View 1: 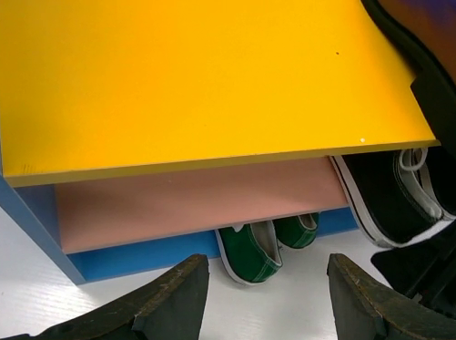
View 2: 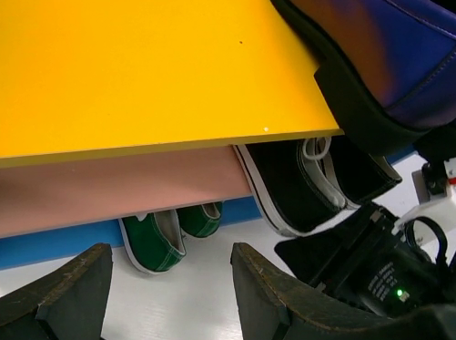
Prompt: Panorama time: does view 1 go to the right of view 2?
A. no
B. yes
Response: A. no

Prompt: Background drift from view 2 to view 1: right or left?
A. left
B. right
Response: B. right

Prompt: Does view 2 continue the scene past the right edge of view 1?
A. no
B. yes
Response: B. yes

